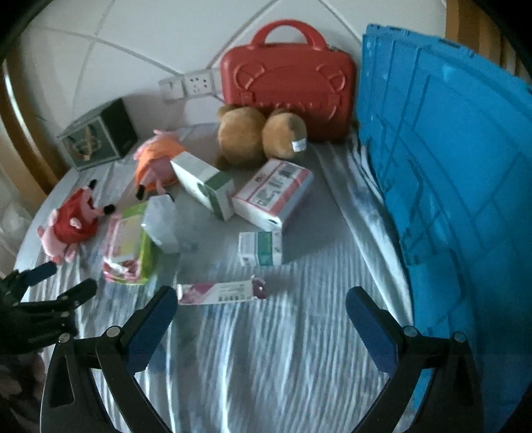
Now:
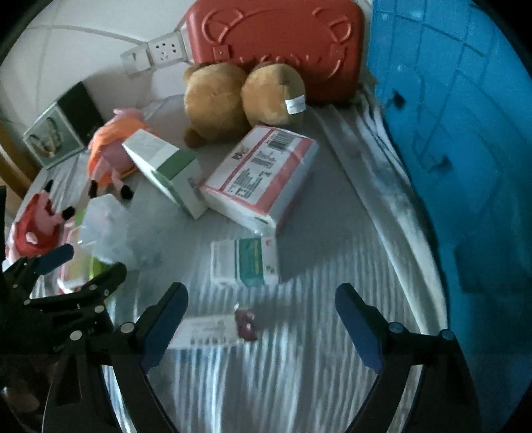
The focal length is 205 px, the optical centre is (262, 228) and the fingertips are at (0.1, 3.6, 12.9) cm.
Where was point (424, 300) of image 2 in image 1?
[389, 284]
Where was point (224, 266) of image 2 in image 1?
[248, 247]
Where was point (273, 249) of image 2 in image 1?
[280, 239]
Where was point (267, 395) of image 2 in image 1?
[270, 344]
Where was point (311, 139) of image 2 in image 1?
[309, 170]
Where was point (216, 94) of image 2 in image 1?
[244, 133]
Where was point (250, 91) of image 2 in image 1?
[268, 133]
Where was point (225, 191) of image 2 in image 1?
[250, 201]
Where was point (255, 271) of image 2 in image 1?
[267, 251]
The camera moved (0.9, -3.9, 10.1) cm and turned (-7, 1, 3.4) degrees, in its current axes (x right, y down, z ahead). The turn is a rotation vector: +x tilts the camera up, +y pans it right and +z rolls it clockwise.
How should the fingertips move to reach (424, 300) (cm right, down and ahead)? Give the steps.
In image 1: (389, 284)
Lens distortion: too large to triangulate
Depth: about 15.4 cm
Right of the camera: about 16.9 cm
Down from the camera: about 7.6 cm
From the fingertips = (right, down, depth) - fingertips = (16.9, 7.6, 15.4) - (0.1, 3.6, 12.9) = (16.8, 4.0, 2.5) cm
Between the fingers? no
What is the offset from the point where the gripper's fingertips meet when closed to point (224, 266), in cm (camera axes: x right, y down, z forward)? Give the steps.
In image 1: (248, 247)
Lens distortion: small
With the camera's turn undone = (248, 247) rotated by (7, -1, -3.4) degrees = (245, 223)
Shift in y = 223 - 266 = -43 px
Pixels from centre = 223 - 228 = -5 px
Depth = (focal length * move down - pixels from centre * move ahead) / shift = (205 * (-3.9) - (-5) * 10.1) / (-43) = (-799.5 - (-50.5)) / (-43) = -749 / (-43) = 17.4 cm
Right of the camera: about -3.3 cm
Down from the camera: about 3.4 cm
From the fingertips = (right, down, depth) - fingertips = (-3.3, 3.4, 17.4) - (0.1, 3.6, 12.9) = (-3.4, -0.2, 4.5) cm
Between the fingers? no
